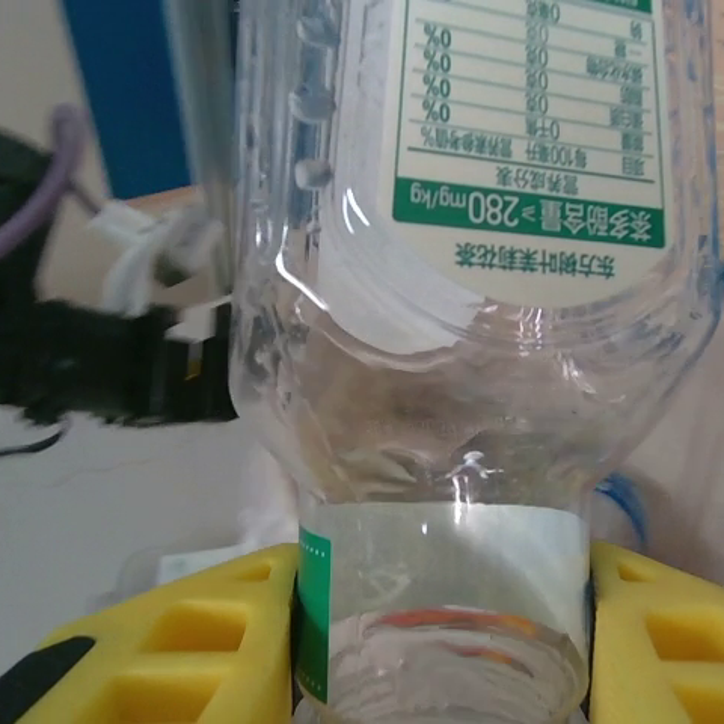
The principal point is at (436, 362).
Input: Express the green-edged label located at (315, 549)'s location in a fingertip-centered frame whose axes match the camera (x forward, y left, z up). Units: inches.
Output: (-0.8, 0.6, 0.4)
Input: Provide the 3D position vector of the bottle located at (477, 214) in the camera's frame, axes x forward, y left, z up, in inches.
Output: (3.0, -0.2, 0.7)
